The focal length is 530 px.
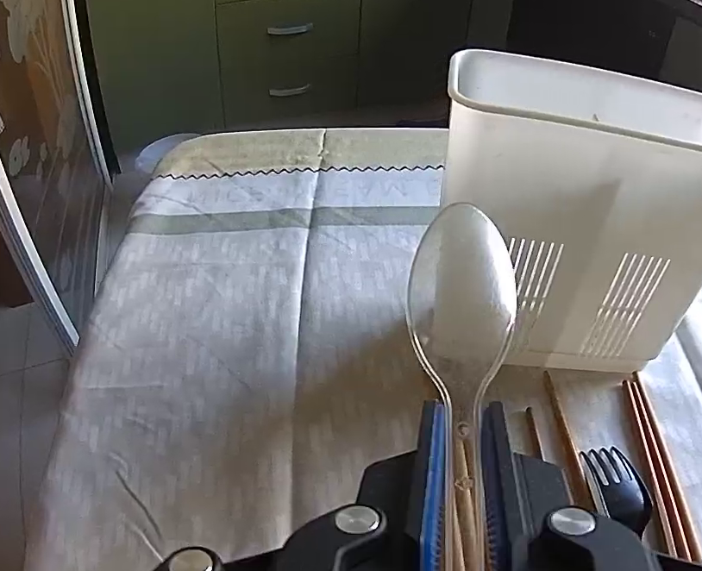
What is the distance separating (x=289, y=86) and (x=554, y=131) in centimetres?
168.5

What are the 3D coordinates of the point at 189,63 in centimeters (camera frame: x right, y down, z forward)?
(-54.4, -69.5, 154.6)

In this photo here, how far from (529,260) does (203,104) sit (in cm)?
166.0

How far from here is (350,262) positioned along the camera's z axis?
13.95 inches

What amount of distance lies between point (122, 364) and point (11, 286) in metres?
1.285

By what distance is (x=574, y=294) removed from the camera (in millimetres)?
240

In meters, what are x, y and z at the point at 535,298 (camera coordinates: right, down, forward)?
(0.089, 0.006, 0.247)

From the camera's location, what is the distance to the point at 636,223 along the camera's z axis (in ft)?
0.663

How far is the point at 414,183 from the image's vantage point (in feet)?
1.376

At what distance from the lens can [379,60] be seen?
174.1cm

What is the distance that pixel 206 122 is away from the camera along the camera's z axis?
1.717 m

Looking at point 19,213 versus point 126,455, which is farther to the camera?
point 19,213

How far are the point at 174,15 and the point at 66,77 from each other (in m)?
0.392

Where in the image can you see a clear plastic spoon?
(462, 277)

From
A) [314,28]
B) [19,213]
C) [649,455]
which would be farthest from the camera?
[314,28]

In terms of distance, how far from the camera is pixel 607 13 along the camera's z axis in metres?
1.048

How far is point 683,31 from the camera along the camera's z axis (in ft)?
2.799

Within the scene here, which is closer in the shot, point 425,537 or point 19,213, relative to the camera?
point 425,537

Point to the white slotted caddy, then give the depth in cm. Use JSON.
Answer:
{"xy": [602, 207], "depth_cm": 20.0}
